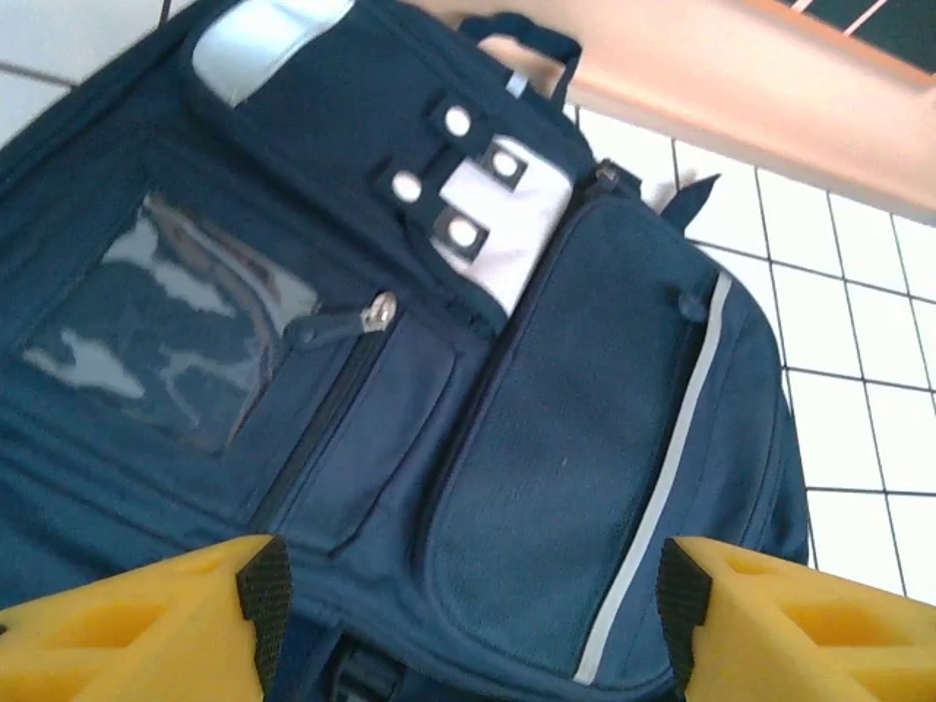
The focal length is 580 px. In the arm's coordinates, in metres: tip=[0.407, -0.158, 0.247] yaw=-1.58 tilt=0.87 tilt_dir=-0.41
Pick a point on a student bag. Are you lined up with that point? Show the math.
Student bag: pixel (585, 440)
Going straight down, the gripper lands at: (308, 553)
Gap right in the image ~ 0.122 m
Gap up in the image ~ 0.051 m
Image right, in the arm's axes = (cos(yaw), sin(yaw)) = (cos(-1.58), sin(-1.58)) = (-0.009, -1.000)
Image up, in the arm's axes = (-sin(yaw), cos(yaw)) = (1.000, -0.009)
Move = gap right * image right + gap up * image up = 0.122 * (-0.009, -1.000) + 0.051 * (1.000, -0.009) = (0.050, -0.122) m
Goal = tip + move = (0.407, -0.158) + (0.050, -0.122) = (0.457, -0.280) m
Distance to move = sqrt(0.050**2 + (-0.122)**2) = 0.132 m
Lined up (within 0.02 m)? 0.132 >= 0.02, so no
